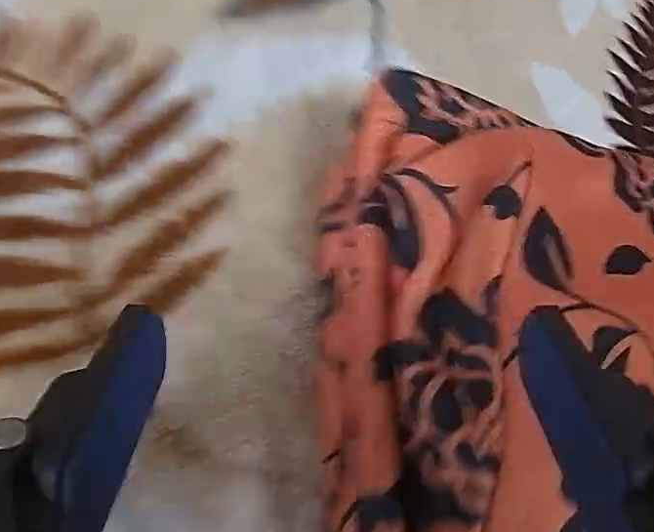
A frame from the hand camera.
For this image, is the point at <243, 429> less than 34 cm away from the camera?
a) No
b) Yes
b)

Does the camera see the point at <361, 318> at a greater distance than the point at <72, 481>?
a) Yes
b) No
a)

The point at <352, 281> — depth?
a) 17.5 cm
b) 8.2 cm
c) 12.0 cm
a)

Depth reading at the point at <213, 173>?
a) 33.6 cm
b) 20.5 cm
b)

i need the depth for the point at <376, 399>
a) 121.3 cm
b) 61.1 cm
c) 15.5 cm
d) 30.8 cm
c)

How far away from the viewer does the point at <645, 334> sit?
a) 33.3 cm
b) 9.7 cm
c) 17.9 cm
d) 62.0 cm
c)

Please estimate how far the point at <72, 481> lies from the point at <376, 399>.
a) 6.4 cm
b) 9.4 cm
b)

